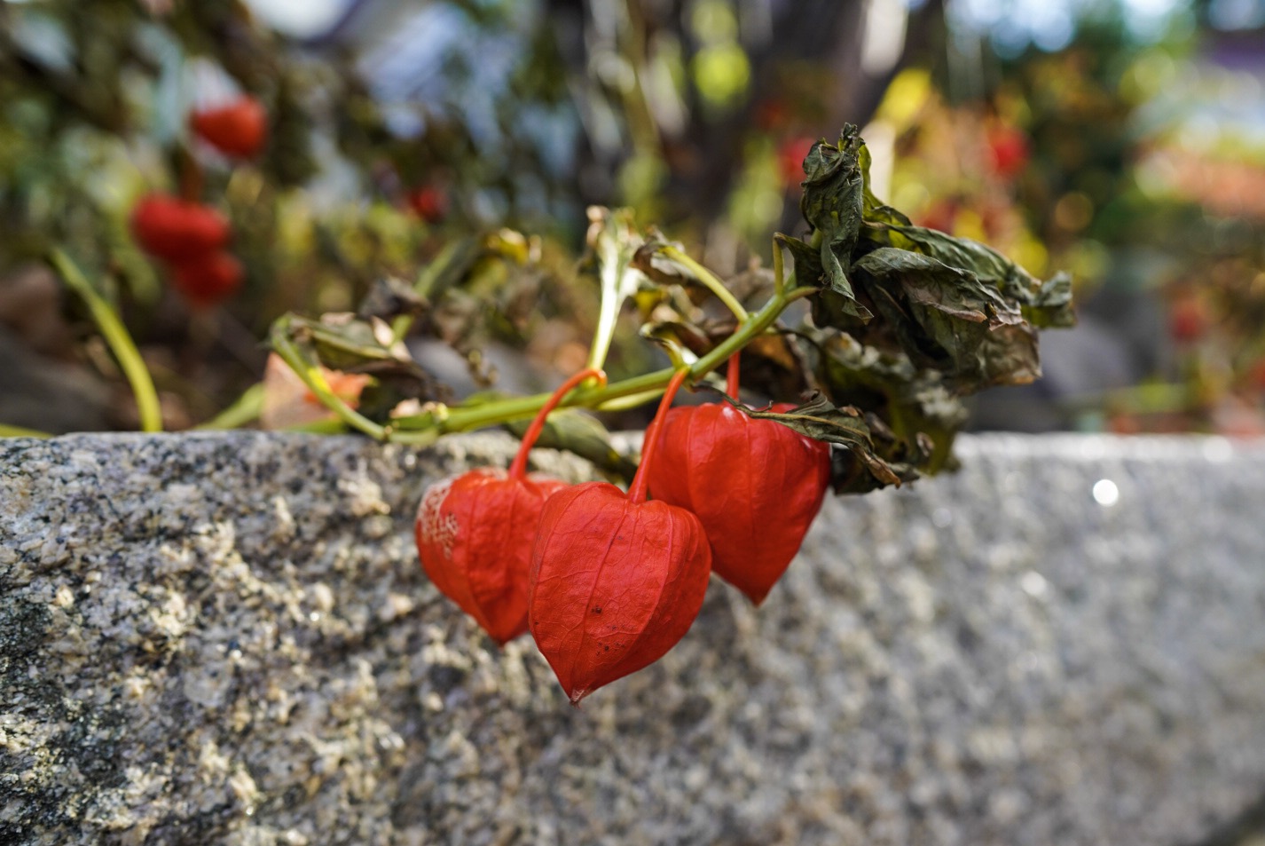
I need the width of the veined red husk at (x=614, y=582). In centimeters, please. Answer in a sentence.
The width across the veined red husk at (x=614, y=582) works out to 4.1 cm.
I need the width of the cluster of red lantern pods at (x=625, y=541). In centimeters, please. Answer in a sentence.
The width across the cluster of red lantern pods at (x=625, y=541) works out to 10.0 cm.
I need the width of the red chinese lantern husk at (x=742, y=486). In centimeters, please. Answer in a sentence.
The width across the red chinese lantern husk at (x=742, y=486) works out to 4.6 cm.
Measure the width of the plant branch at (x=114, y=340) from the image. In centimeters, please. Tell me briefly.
For the plant branch at (x=114, y=340), the width is 0.8 cm.
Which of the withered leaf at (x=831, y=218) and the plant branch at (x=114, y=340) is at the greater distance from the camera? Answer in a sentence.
Between the withered leaf at (x=831, y=218) and the plant branch at (x=114, y=340), the one lying at greater depth is the plant branch.
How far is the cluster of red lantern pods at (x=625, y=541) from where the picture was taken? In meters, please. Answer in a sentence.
The range from the camera to the cluster of red lantern pods at (x=625, y=541) is 0.253 m.
